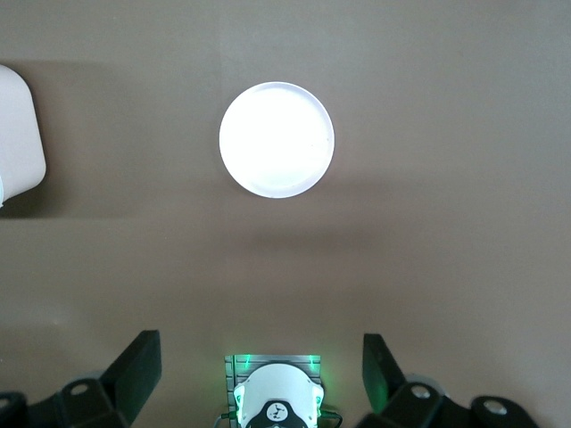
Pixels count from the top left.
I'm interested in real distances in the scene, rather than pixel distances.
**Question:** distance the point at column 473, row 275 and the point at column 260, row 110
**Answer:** 49.4cm

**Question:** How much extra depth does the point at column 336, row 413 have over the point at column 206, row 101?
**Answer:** 19.1cm

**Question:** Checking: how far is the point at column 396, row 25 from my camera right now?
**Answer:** 52.0cm

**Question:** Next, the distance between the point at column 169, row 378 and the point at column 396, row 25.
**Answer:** 78.6cm

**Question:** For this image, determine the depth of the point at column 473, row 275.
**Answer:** 64.7cm

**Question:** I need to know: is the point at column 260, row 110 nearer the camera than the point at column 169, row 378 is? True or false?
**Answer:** True

